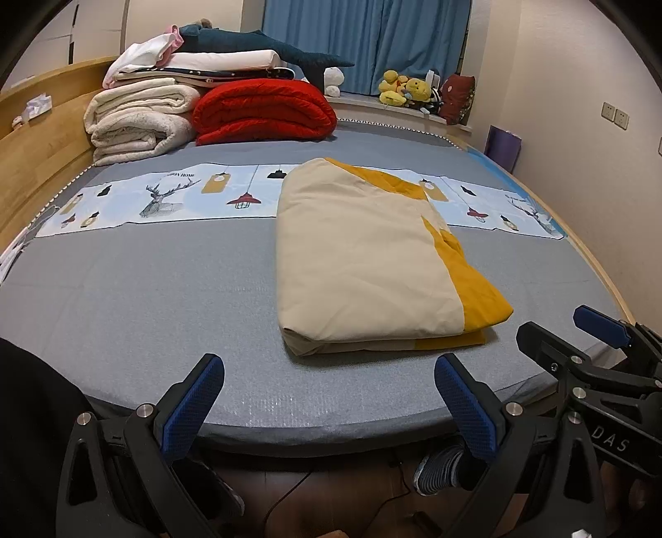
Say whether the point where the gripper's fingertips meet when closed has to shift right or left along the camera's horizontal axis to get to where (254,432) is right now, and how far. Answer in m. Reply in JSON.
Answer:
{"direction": "left", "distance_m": 0.077}

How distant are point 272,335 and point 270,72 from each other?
1003 mm

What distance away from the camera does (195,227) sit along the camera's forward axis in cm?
43.7

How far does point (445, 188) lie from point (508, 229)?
236 millimetres

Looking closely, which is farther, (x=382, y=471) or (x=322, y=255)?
(x=382, y=471)

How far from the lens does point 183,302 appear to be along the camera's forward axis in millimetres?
314

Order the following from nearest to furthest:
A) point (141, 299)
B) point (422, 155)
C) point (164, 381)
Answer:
point (164, 381), point (141, 299), point (422, 155)

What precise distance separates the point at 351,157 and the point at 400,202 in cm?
46.4

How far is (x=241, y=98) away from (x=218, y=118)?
120mm

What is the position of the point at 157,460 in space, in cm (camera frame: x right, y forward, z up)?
(-4.7, 4.3, -4.9)

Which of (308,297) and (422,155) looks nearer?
(308,297)

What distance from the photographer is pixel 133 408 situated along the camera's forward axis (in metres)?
0.20

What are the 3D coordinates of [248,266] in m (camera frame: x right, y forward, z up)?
(-0.125, 0.376, 0.020)

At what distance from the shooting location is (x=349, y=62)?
2.562 ft

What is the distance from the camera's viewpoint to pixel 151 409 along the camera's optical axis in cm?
6.4

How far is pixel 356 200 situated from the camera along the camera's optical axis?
39.1 cm

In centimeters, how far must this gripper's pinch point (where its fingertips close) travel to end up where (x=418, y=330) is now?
16.0

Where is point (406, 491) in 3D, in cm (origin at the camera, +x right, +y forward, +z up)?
(17.7, 41.4, -48.8)

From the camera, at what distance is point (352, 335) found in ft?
0.80

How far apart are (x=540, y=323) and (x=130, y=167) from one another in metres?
1.31

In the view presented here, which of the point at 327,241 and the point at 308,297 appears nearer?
the point at 308,297

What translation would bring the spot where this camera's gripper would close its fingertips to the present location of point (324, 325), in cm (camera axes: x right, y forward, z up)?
(-0.6, 11.0, -0.9)

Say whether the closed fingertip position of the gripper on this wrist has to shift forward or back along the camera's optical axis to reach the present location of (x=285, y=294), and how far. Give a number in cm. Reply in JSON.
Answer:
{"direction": "forward", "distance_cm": 13.4}

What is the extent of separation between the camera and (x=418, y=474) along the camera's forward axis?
1.434 feet

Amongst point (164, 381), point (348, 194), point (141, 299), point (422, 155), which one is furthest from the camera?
point (422, 155)

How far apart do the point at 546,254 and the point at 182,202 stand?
97.0cm

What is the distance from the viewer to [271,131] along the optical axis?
83.6 centimetres
